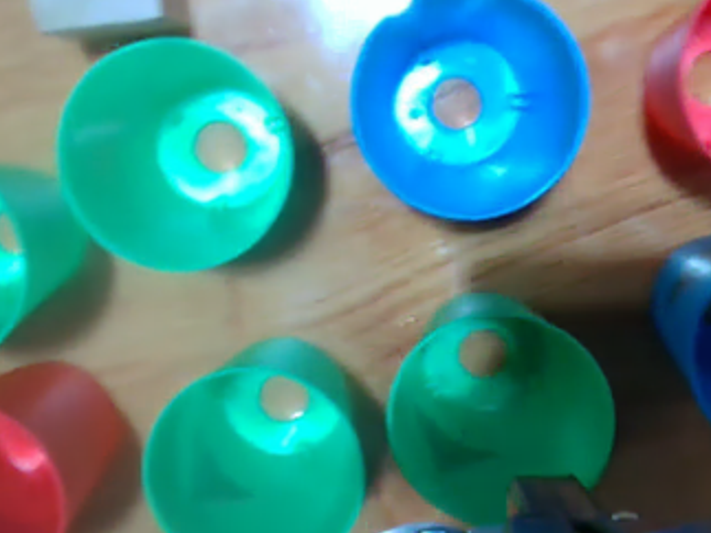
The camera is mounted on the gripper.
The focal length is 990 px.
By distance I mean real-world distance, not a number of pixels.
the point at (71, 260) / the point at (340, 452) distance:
135 mm
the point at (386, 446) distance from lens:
437 mm
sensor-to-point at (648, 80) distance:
390 mm
